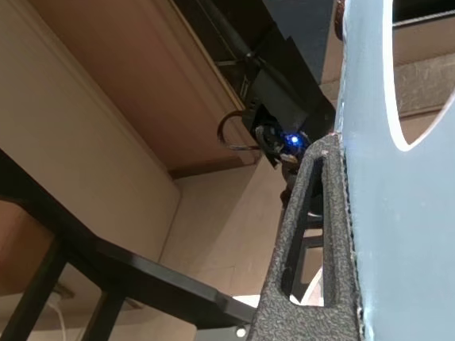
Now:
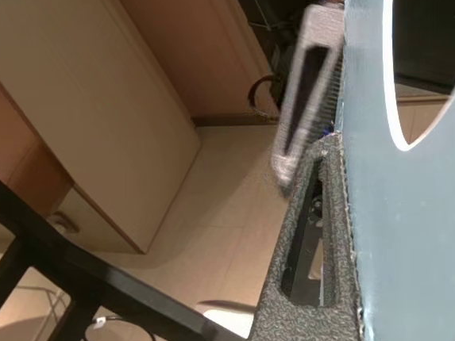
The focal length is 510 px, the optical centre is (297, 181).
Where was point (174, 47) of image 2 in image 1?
[143, 106]
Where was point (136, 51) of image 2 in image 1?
[108, 115]
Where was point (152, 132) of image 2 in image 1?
[133, 188]
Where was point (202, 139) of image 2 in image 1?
[181, 190]
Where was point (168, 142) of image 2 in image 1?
[149, 196]
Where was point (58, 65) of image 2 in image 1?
[35, 136]
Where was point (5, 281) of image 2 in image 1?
[50, 276]
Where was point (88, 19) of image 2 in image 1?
[59, 90]
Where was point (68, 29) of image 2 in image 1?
[41, 102]
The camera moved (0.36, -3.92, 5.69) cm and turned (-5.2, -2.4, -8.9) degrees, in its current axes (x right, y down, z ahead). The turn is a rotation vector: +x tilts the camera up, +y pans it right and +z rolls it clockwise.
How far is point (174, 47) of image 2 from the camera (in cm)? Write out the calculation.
In image 1: (143, 106)
Lens distortion: small
Without the rotation = (143, 106) rotated by (5.2, 2.4, 8.9) degrees = (180, 38)
Parallax in y = 38 - 47 = -9 px, too small to triangulate
Depth: about 130.9 cm
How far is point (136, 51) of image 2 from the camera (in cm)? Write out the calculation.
In image 1: (108, 115)
Lens distortion: small
Without the rotation = (108, 115) rotated by (5.2, 2.4, 8.9) degrees = (145, 42)
Parallax in x = 145 - 136 = 9 px, too small to triangulate
Depth: about 128.7 cm
